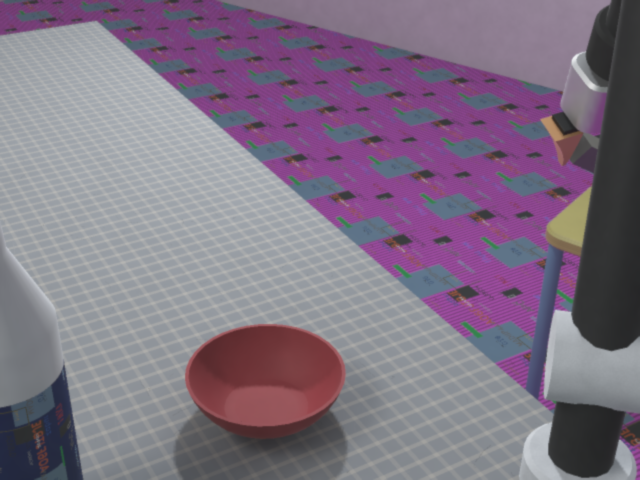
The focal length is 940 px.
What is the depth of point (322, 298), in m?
0.935
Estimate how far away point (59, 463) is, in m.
0.616
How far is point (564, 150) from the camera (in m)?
0.860
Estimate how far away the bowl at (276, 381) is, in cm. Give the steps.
Real span ≈ 12.9 cm
Opposite edges: (185, 381), (344, 381)
Apparent span = 344 - 185 = 159 px
Distance from the camera = focal length · real span / apparent span = 940 · 12.9 / 159 = 76.3 cm
